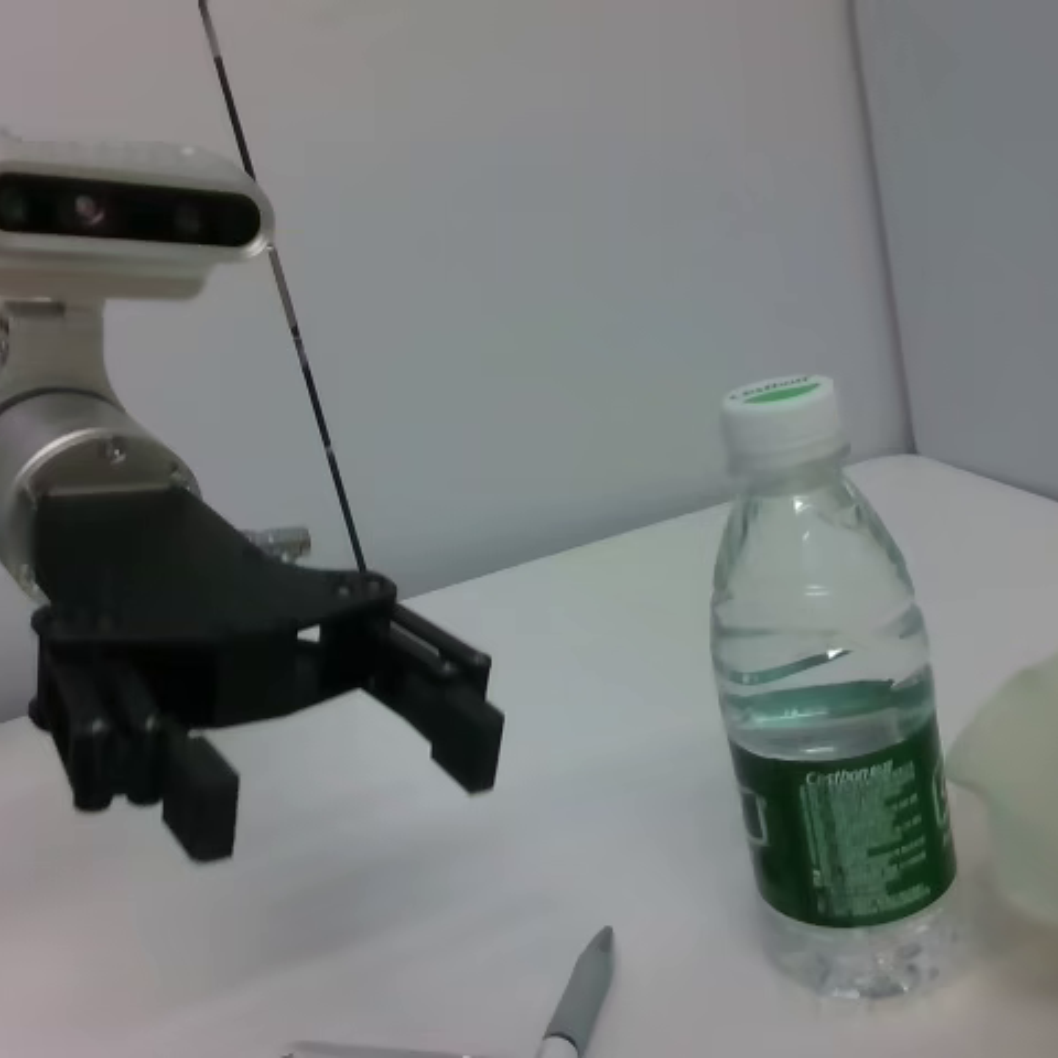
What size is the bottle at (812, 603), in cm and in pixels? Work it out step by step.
True size: about 18.0 cm
Opposite edges: (775, 379), (877, 997)
Size in the image = sqrt((877 - 775)^2 + (997 - 379)^2) = 626 px
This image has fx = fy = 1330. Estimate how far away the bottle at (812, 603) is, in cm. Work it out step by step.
Depth = focal length * true size / size in the image = 1330 * 18.0 / 626 = 38.2 cm
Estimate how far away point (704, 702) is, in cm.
58.7
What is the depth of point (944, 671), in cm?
56.8
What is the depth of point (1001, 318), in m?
0.732
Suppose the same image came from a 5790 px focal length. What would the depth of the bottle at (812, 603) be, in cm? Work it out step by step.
Depth = focal length * true size / size in the image = 5790 * 18.0 / 626 = 166.5 cm
